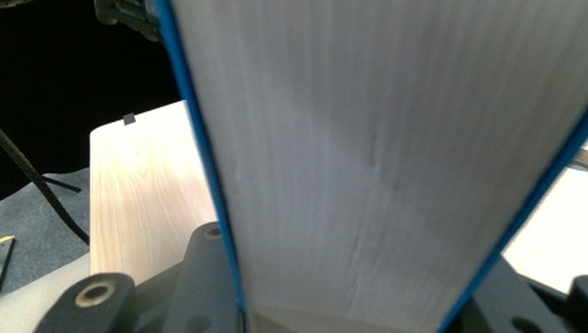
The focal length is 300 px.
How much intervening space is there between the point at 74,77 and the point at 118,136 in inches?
32.51

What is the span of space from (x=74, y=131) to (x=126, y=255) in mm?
1212

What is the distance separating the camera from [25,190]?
169.8 cm

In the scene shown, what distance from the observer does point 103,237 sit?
0.338m

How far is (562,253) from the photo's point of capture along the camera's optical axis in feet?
0.834

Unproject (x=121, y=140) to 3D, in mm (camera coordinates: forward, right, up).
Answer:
(529, -303, 45)

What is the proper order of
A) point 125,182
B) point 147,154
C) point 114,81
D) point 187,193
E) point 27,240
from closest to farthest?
point 187,193, point 125,182, point 147,154, point 114,81, point 27,240

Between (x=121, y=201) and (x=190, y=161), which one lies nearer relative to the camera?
(x=121, y=201)

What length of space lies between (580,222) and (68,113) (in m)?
1.508

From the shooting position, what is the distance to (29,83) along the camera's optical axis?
110.3 centimetres

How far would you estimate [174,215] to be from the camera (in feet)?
1.150

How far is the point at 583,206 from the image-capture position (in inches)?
11.45

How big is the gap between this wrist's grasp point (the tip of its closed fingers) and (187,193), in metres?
0.305

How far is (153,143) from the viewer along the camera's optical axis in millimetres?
503

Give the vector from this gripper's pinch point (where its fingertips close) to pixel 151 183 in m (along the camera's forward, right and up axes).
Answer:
(0.298, -0.202, -0.018)

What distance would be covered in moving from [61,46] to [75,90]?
0.164 meters

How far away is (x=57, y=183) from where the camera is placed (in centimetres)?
160.9

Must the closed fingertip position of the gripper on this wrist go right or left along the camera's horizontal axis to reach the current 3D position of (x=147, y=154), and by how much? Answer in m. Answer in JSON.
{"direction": "left", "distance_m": 0.239}

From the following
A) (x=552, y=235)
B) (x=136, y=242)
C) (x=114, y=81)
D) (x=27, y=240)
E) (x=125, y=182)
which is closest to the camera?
(x=552, y=235)

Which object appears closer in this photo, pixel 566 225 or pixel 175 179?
pixel 566 225

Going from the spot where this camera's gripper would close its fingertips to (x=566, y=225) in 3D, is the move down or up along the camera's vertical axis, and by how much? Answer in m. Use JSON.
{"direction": "down", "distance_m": 0.048}

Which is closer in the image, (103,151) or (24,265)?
(103,151)

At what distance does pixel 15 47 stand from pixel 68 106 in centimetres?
23.5

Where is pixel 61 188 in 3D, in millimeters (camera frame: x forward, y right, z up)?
(1642, -1273, -120)

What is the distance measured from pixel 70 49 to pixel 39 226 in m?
0.902

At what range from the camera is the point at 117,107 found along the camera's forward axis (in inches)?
48.30

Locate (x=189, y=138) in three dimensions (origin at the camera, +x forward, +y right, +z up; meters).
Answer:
(0.500, -0.173, 0.047)
